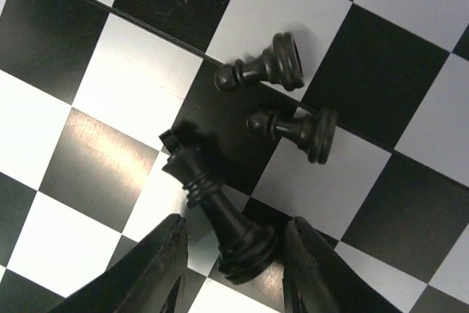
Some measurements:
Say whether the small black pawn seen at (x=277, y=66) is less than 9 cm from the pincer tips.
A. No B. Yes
B.
